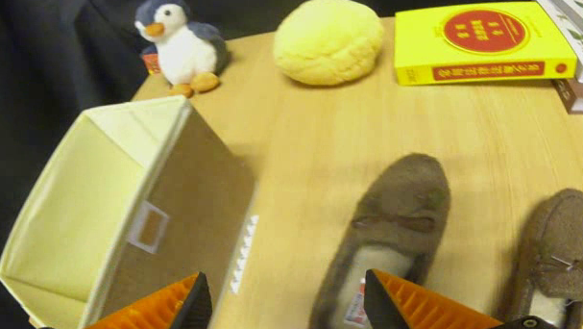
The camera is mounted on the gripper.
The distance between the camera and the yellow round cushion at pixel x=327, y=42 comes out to 0.40 m.
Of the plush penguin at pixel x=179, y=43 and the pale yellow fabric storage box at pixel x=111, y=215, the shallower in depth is the pale yellow fabric storage box.
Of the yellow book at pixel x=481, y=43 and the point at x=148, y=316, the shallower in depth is the point at x=148, y=316.
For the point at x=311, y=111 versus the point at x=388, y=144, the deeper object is the point at x=311, y=111.
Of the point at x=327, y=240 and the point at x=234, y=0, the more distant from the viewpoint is the point at x=234, y=0.
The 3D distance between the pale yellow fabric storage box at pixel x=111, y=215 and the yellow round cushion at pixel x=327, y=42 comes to 0.41 m.
